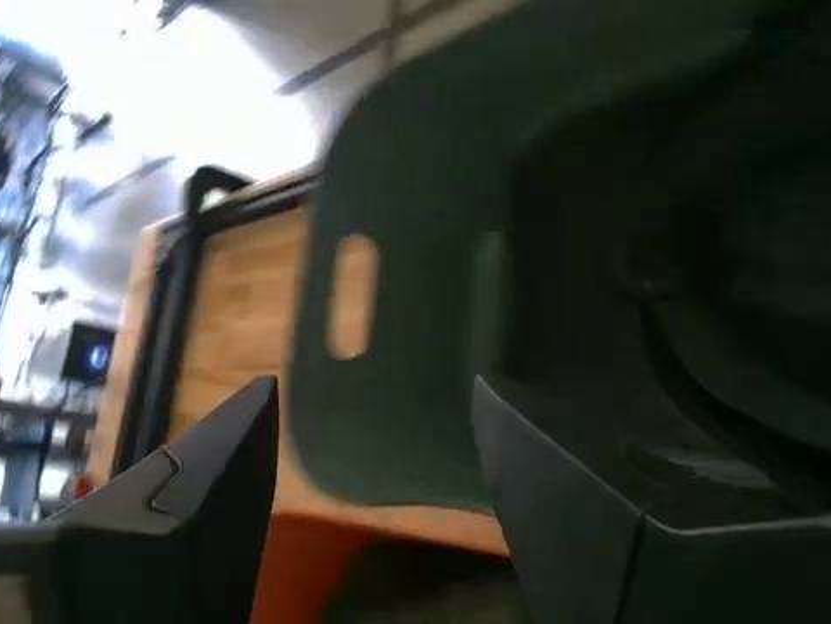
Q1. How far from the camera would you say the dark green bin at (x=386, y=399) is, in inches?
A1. ~11 inches

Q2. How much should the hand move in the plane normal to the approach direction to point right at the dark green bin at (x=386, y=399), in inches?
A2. right: 1 inch, down: 3 inches

